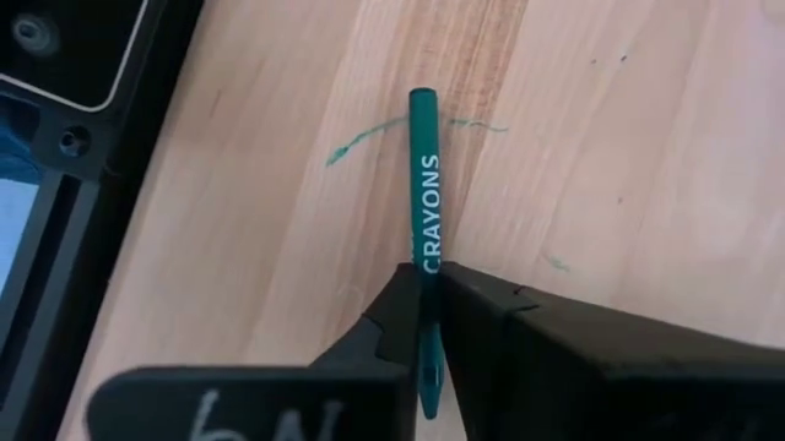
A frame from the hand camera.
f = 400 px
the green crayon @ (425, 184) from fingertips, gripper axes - left: 0.3 cm / up: 2.9 cm / forward: 0.1 cm
